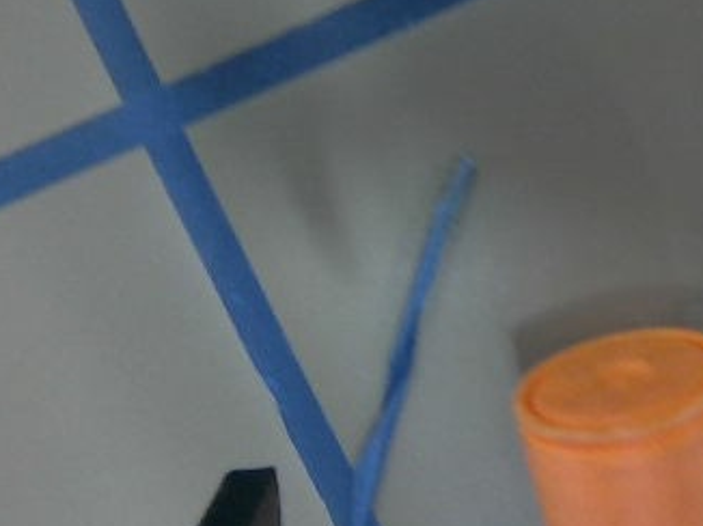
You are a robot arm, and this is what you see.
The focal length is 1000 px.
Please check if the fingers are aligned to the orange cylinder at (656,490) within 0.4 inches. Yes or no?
no
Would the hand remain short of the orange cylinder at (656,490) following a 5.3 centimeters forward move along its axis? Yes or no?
no
